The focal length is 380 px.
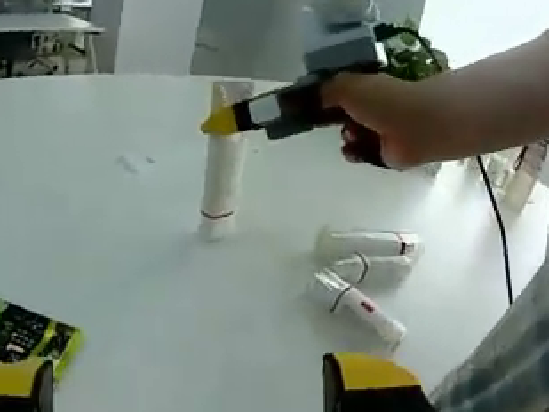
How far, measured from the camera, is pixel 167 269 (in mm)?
374

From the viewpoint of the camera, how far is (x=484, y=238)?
0.700m

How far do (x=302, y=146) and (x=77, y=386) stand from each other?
0.689 meters

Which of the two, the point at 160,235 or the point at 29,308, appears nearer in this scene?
the point at 29,308

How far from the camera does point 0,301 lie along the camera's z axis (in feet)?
0.838

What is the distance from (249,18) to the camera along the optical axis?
10.468 ft

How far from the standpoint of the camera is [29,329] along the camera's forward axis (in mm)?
247

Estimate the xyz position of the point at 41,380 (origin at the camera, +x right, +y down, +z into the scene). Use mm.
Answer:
(-61, 50, 81)

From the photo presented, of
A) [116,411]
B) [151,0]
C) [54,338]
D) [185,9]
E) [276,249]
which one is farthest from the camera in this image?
[185,9]

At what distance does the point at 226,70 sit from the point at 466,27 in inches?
90.77

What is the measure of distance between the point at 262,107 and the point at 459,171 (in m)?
0.994

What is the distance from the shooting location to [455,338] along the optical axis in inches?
16.06

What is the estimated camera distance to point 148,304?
32.4cm

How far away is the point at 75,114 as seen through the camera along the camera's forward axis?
656mm

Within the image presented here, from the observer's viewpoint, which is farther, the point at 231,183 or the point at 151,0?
the point at 151,0

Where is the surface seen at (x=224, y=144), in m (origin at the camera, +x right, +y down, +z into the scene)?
(-0.051, -0.063, 0.383)

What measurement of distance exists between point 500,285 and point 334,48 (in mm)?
510
